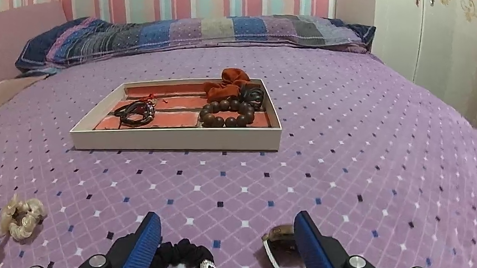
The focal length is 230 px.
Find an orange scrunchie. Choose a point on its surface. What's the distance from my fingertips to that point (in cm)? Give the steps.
Where the fingertips would meet: pixel (226, 221), depth ≈ 12.9 cm
Orange scrunchie: pixel (234, 79), depth ≈ 47.6 cm
Ahead = object depth − fingertip depth = 47.6 − 12.9 = 34.7 cm
Right of the fingertips ≈ 2.1 cm
Down from the fingertips ≈ -20.1 cm
Straight-line distance = √(ahead² + right² + down²) = √(34.7² + 2.1² + (-20.1)²) = 40.2 cm
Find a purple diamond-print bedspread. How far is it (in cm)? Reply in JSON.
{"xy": [391, 174], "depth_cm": 26.3}
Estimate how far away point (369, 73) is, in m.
0.728
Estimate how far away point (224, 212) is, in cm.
23.4
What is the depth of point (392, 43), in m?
1.016
